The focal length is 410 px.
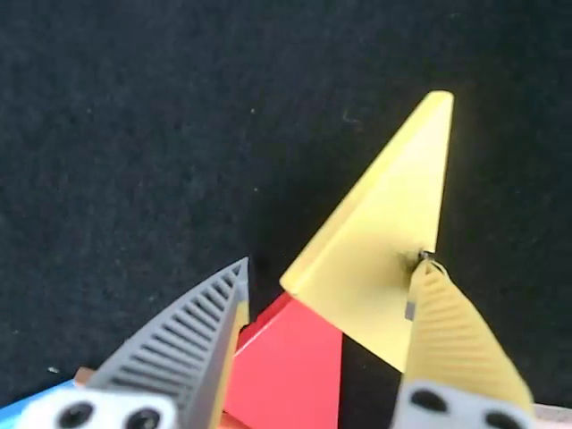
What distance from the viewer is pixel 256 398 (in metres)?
0.13

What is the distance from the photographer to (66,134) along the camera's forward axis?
0.11 m

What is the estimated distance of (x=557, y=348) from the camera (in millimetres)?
130

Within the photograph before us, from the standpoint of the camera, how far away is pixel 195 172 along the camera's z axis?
11.3 cm

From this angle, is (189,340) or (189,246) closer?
(189,340)

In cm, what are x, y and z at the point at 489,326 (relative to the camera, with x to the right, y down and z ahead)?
(6.8, 3.7, 13.0)

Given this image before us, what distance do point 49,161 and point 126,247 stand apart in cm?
3.1

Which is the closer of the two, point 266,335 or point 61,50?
point 61,50

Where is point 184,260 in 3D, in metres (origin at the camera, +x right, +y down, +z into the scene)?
(-0.027, 0.015, 0.120)

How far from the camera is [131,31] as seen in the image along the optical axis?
3.93 inches

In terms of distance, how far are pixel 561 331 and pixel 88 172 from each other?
0.492 ft

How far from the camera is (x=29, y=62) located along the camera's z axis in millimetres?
102

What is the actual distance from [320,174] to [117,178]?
0.06 metres

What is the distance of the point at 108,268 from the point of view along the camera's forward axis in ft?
0.39

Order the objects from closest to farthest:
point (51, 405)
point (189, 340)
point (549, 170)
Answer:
point (51, 405), point (189, 340), point (549, 170)

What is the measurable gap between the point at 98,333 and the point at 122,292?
1.7 centimetres

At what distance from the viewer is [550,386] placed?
0.14 meters
